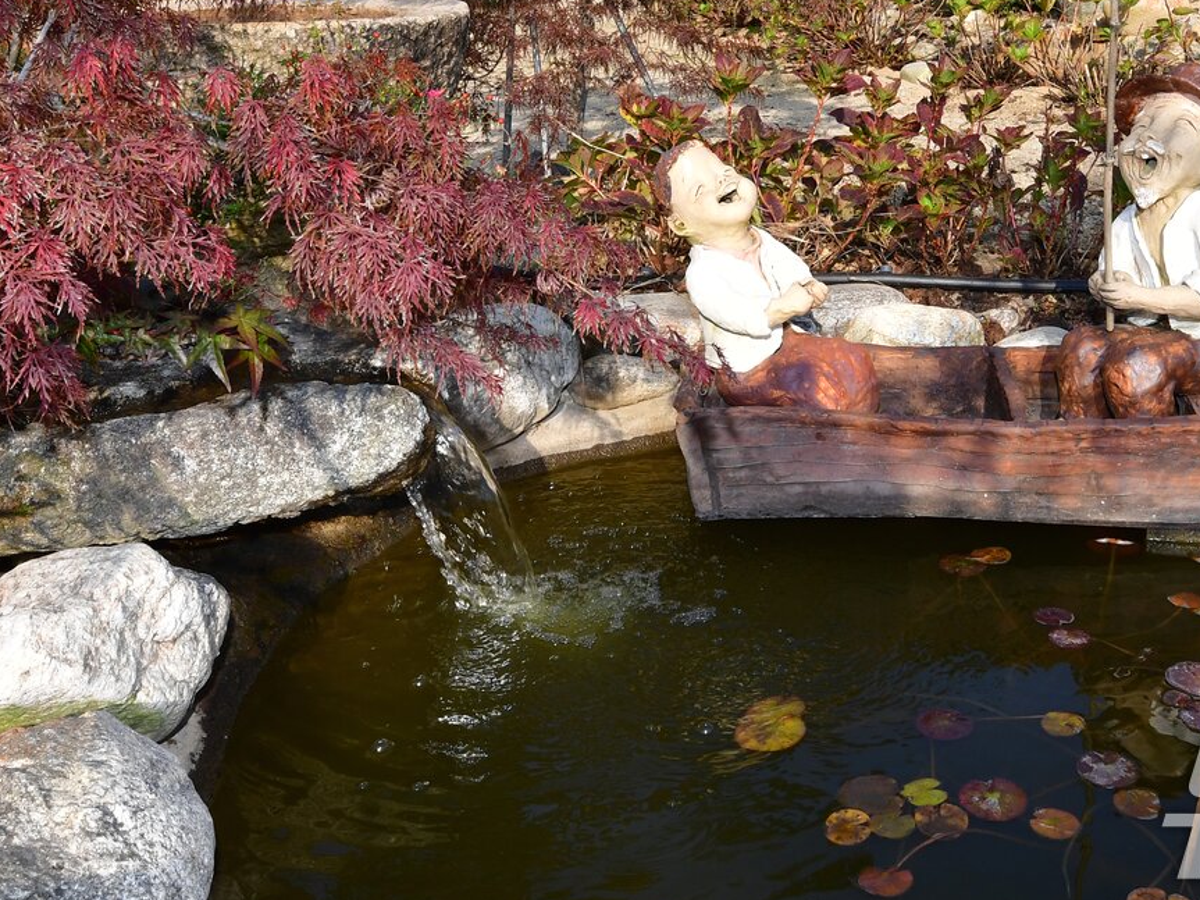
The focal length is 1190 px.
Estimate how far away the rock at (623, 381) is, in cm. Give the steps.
Edges: (571, 384), (678, 384)
Actual span: about 28.8 cm
Span in the image = 678 - 571 = 107 px
Depth = focal length * actual span / span in the image = 1190 * 28.8 / 107 = 320.3 cm
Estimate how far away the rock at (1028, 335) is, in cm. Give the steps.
Edges: (999, 341), (1067, 334)
Actual span: about 19.6 cm
Span in the image = sqrt((1067 - 999)^2 + (341 - 334)^2) = 68 px
Depth = focal length * actual span / span in the image = 1190 * 19.6 / 68 = 343.0 cm
